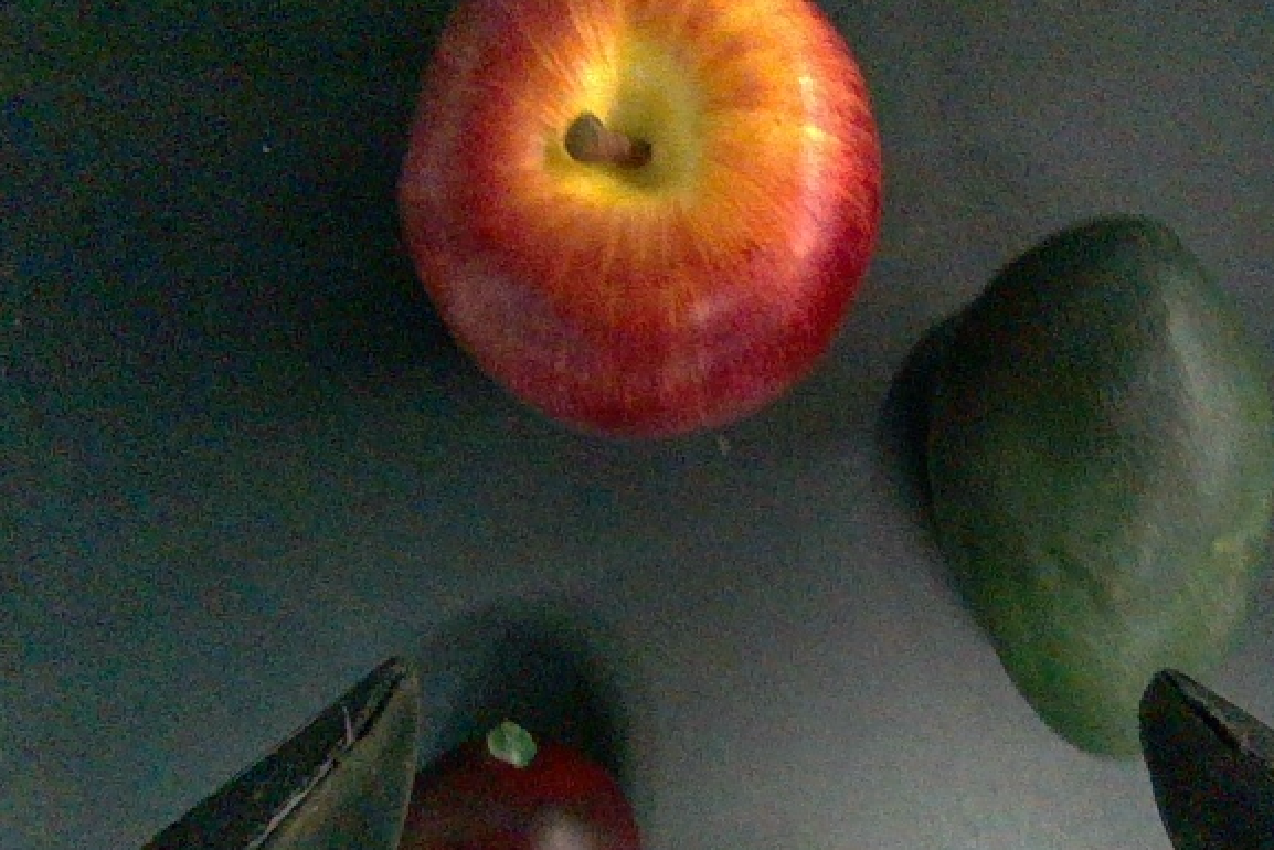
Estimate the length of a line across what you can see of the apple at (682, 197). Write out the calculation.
Physical size ~ 7.2 cm
Edge pixels: (400, 197), (879, 197)
Size in the image = 879 - 400 = 479 px
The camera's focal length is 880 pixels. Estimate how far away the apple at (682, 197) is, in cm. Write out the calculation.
Depth = focal length * physical size / size in the image = 880 * 7.2 / 479 = 13.2 cm
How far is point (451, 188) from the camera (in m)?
0.124
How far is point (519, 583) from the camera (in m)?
0.193
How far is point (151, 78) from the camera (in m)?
0.194
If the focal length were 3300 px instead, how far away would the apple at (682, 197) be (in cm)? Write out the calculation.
Depth = focal length * physical size / size in the image = 3300 * 7.2 / 479 = 49.6 cm
